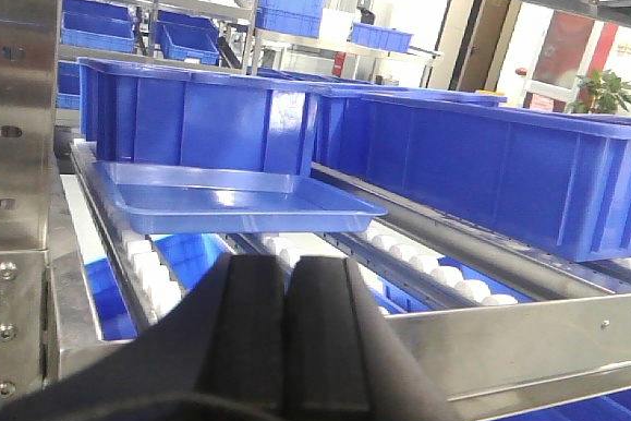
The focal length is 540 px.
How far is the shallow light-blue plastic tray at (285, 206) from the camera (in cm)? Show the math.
Actual span: about 32.8 cm
Edges: (106, 196), (385, 213)
Apparent span = sqrt((385 - 106)^2 + (213 - 196)^2) = 280 px
Depth = focal length * actual span / apparent span = 540 * 32.8 / 280 = 63.3 cm
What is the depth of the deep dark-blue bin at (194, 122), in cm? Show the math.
Actual span: about 13.9 cm
Edges: (191, 166), (199, 72)
Apparent span = sqrt((199 - 191)^2 + (166 - 72)^2) = 94 px
Depth = focal length * actual span / apparent span = 540 * 13.9 / 94 = 79.9 cm
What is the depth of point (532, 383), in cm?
46.3
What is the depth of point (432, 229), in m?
0.754
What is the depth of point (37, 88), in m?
0.357
